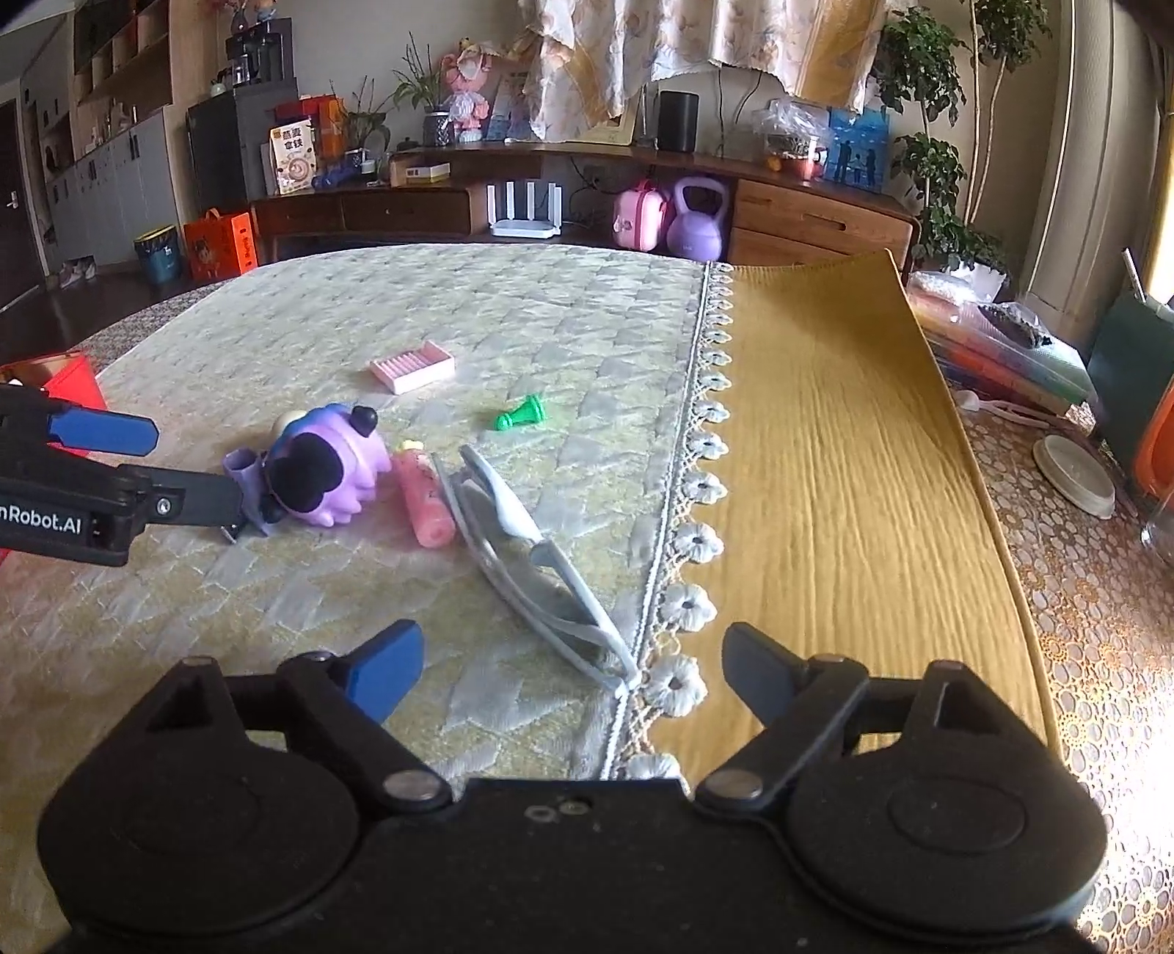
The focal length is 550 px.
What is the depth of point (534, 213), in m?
1.69
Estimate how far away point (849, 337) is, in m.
0.38
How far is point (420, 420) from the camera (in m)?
0.29
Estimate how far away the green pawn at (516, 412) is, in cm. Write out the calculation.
True size ≈ 2.5 cm
Opposite edges: (496, 417), (544, 407)
Apparent size = √((544 - 496)² + (417 - 407)²) = 49 px
Distance from the camera = focal length · true size / apparent size = 550 · 2.5 / 49 = 28.1 cm
